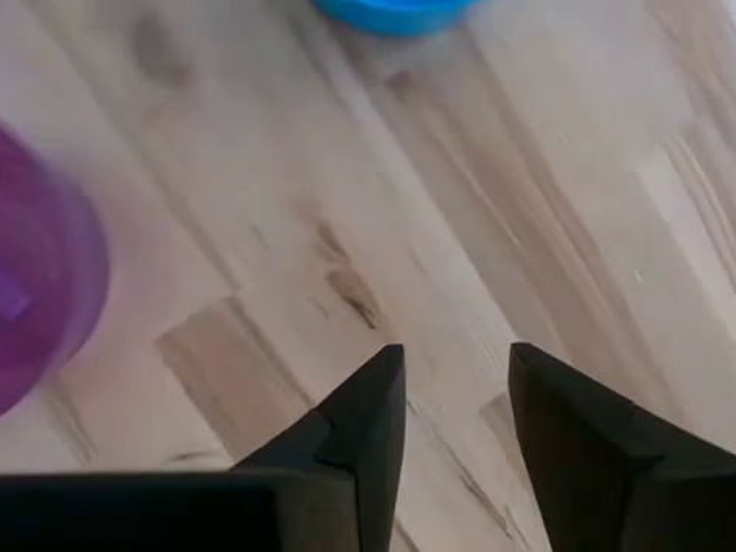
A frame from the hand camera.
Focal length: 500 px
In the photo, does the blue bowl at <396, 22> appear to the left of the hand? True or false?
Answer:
true
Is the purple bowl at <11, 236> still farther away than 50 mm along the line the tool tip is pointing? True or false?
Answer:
true
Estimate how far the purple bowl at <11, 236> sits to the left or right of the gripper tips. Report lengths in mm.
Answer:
For the fingers to line up with the purple bowl at <11, 236>, the hand should shift 174 mm left.
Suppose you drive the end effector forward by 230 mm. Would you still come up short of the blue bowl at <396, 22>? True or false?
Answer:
false
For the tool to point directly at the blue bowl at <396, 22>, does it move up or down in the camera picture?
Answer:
The gripper, to aim squarely at the blue bowl at <396, 22>, must move in the image up.
